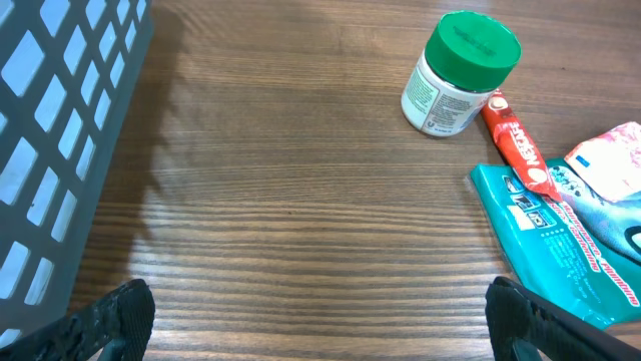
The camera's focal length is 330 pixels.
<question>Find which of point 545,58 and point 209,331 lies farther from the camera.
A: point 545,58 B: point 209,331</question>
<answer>A</answer>
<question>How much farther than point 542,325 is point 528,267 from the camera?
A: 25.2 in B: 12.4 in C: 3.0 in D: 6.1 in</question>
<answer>D</answer>
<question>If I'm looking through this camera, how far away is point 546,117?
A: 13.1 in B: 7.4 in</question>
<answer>A</answer>
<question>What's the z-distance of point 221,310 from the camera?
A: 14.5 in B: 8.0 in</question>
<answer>B</answer>
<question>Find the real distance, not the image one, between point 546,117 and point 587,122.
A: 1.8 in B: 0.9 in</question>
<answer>A</answer>
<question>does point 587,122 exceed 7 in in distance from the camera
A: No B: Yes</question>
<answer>B</answer>
